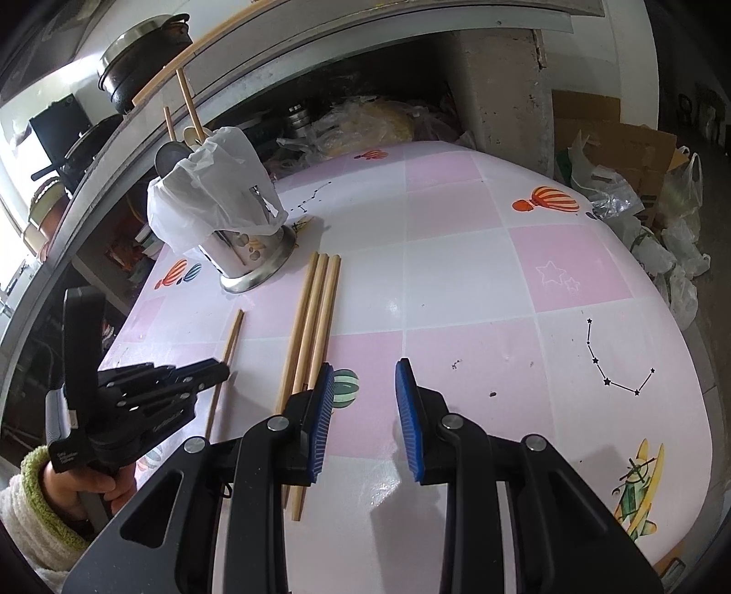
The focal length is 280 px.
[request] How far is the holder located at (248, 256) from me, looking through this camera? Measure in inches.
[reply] It's roughly 11.6 in from the lens.
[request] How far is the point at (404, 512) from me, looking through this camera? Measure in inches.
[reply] It's roughly 5.0 in from the lens.
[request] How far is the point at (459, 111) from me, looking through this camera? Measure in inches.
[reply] It's roughly 18.4 in from the lens.
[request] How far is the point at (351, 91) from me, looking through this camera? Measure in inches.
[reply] It's roughly 25.8 in from the lens.
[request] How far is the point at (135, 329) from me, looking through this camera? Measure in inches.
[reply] It's roughly 14.8 in from the lens.
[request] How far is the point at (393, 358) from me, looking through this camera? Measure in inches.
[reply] It's roughly 7.7 in from the lens.
